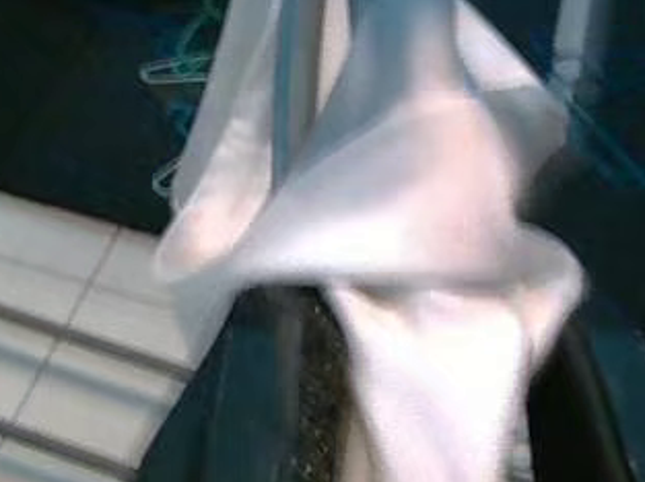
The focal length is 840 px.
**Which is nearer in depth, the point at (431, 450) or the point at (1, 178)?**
The nearer one is the point at (431, 450).

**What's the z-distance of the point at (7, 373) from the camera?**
About 94.2 centimetres.

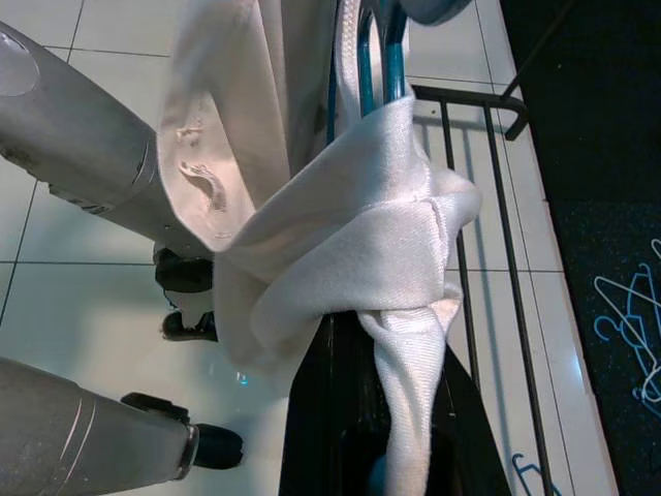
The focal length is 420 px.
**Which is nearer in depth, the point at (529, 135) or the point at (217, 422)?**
The nearer one is the point at (217, 422).

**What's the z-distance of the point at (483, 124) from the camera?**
About 109.3 centimetres.

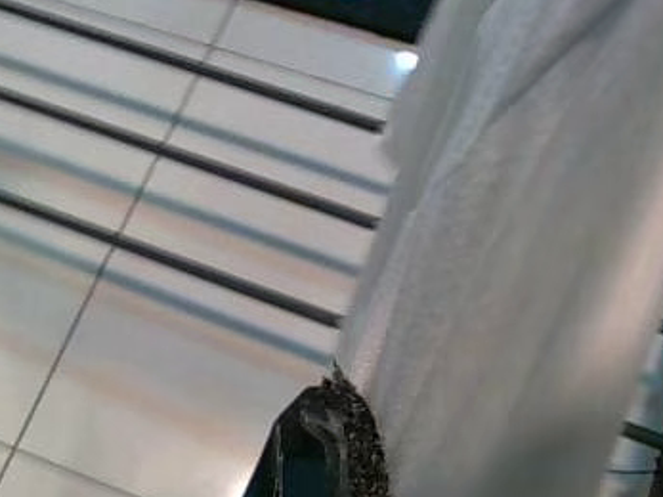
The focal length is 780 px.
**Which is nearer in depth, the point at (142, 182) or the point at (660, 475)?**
The nearer one is the point at (660, 475).

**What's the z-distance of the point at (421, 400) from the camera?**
About 7.9 centimetres.

